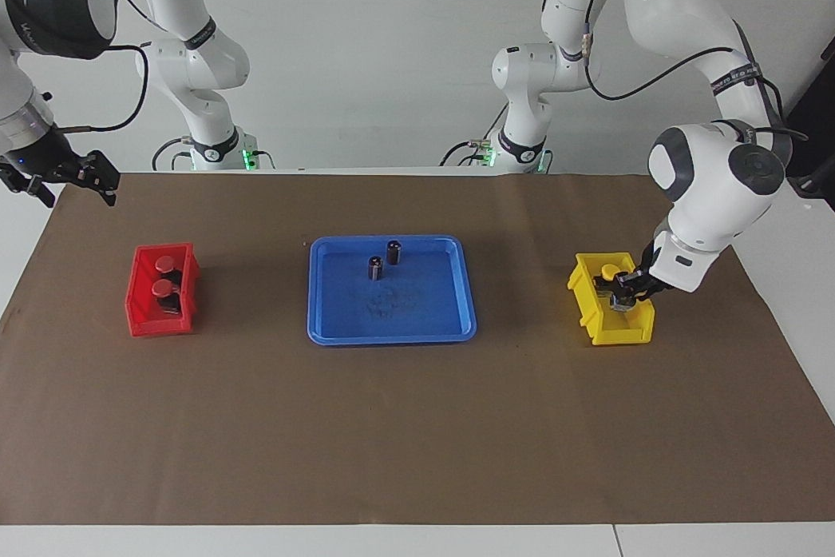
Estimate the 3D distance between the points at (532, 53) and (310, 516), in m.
1.050
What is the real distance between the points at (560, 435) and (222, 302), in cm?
69.9
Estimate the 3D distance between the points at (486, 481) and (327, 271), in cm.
51.1
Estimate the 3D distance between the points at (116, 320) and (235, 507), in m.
0.451
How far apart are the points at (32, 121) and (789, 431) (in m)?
1.290
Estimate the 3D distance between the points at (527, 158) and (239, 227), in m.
0.779
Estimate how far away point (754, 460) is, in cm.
85.5
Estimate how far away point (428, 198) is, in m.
1.200
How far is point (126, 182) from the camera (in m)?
1.212
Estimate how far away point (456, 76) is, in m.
1.741
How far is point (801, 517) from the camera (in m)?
0.805
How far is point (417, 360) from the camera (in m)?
0.950
